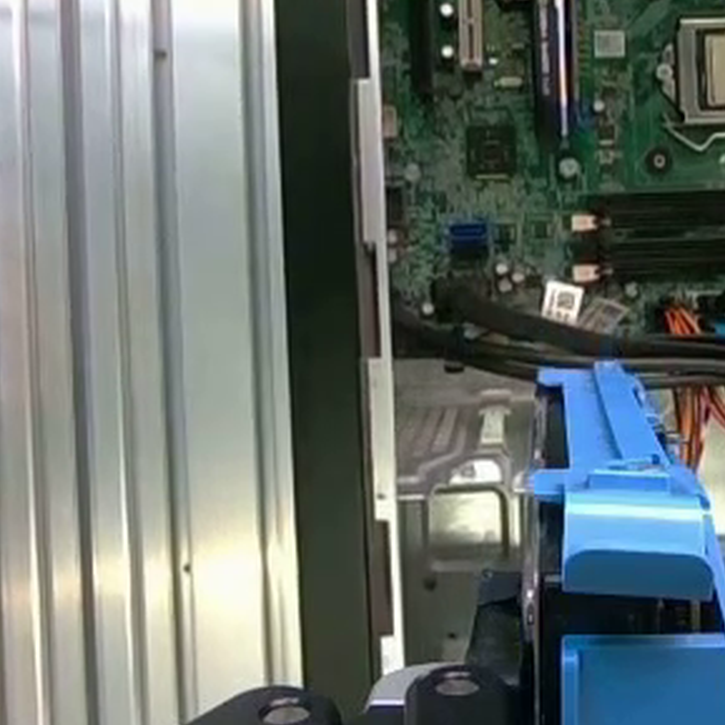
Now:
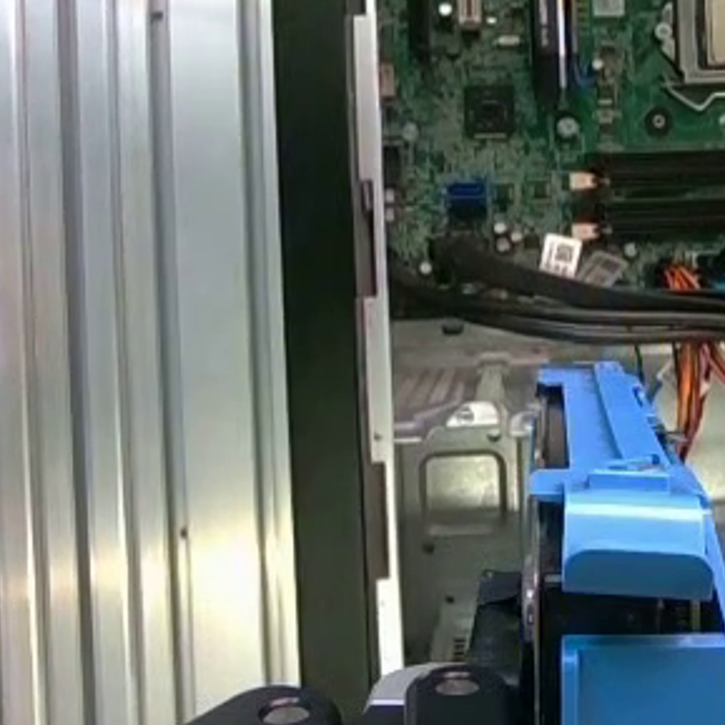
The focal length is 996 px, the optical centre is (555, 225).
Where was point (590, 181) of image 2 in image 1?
[592, 223]
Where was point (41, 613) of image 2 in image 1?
[45, 639]
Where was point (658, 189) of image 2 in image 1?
[659, 229]
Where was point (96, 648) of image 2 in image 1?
[100, 683]
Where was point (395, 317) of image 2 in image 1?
[397, 356]
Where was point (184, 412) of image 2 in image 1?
[188, 449]
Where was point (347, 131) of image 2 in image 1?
[351, 195]
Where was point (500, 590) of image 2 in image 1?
on the gripper
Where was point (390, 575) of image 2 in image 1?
[394, 632]
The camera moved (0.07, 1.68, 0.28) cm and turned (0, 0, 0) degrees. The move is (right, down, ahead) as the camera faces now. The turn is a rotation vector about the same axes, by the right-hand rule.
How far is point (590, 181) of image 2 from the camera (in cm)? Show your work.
In image 1: (592, 223)
Lens distortion: small
Corrected for the turn = (592, 223) rotated by (0, 0, 0) degrees = (592, 223)
Parallax in y = 223 − 181 = 42 px
Pixels from centre = 223 − 225 = -2 px
Depth = (focal length × move down − pixels from centre × move ahead) / parallax = (996 × 1.68 − (-2) × 0.28) / 42 = (1673.28 − (-0.56)) / 42 = 1673.84 / 42 = 39.9 cm
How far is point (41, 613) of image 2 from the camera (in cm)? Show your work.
In image 1: (45, 639)
Lens distortion: too large to triangulate
Depth by eye ≈ 42.6 cm
